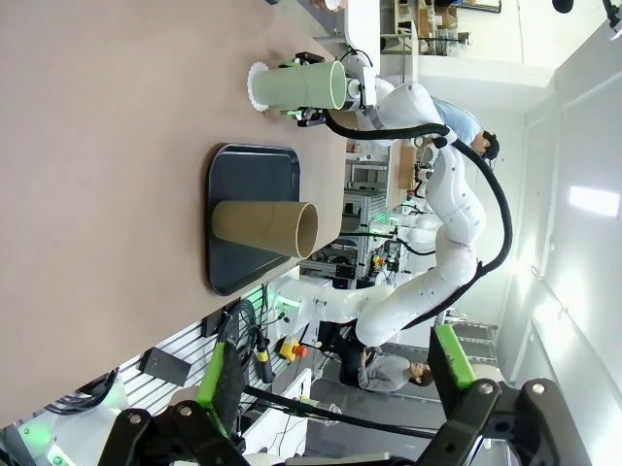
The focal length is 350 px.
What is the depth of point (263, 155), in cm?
68.6
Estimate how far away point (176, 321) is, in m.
0.507
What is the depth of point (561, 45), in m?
3.563
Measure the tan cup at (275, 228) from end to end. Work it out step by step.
Actual size ≈ 17.0 cm
Opposite edges: (212, 227), (316, 230)
Apparent size = sqrt((316 - 212)^2 + (230 - 227)^2) = 104 px
